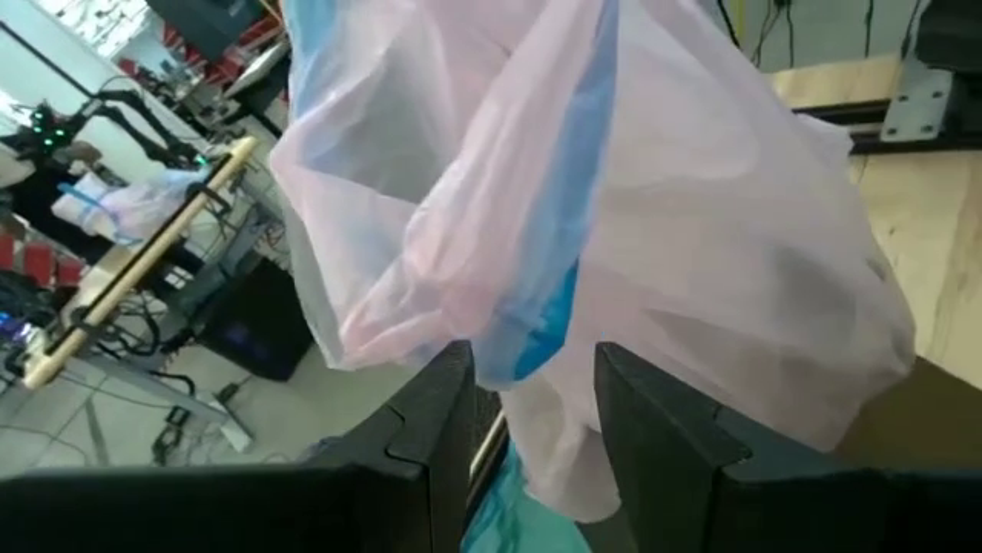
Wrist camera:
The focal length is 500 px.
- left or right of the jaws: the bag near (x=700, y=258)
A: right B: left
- A
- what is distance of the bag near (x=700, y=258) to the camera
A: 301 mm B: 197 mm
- B
